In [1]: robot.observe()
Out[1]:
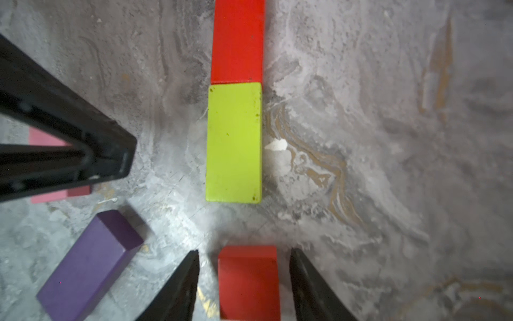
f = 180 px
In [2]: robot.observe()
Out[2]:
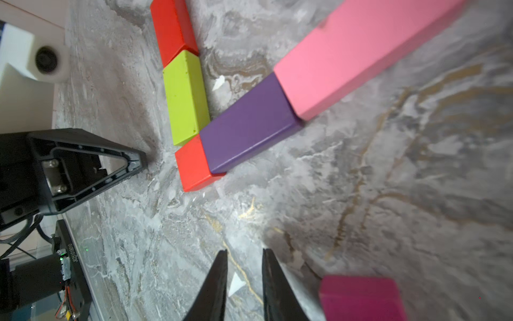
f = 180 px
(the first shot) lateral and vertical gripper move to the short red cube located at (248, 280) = 0 mm right, then 1 mm down
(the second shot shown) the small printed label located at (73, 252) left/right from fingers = 311 mm left
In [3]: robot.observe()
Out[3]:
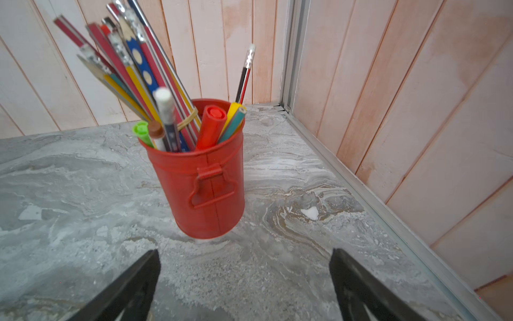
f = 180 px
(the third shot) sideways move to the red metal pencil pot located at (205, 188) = 36 mm left
